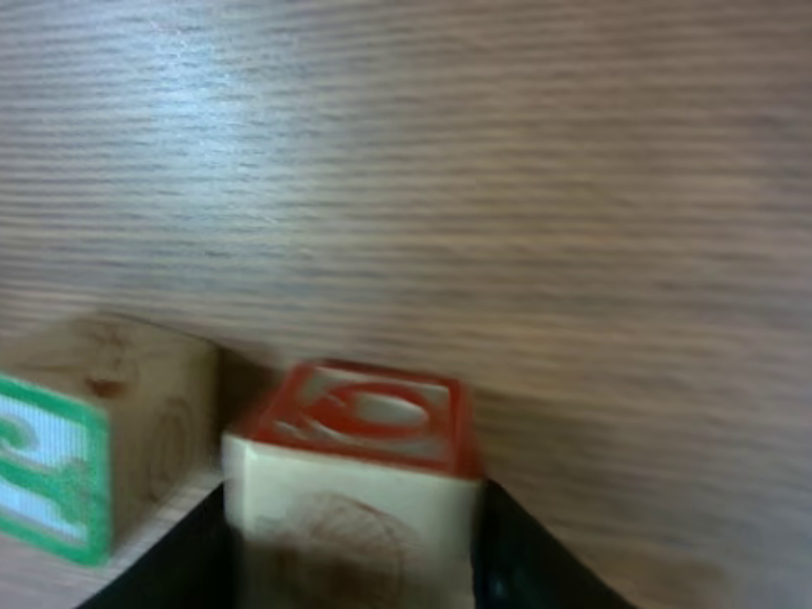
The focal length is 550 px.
Relative to the camera, the red-edged pale cube at (351, 457) sits at a depth of 7.0 cm.
Getting the TCP in line with the red-edged pale cube at (351, 457) takes 0.1 cm to the left and 2.4 cm up.
